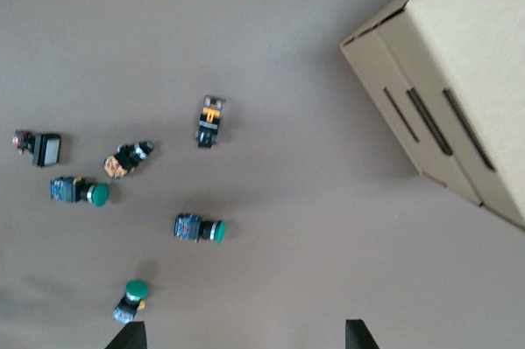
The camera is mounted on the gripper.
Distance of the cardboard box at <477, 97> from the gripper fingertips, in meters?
0.253 m

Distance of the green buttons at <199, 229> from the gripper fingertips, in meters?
0.406 m

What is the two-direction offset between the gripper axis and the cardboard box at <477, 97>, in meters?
right by 0.180 m / up by 0.131 m

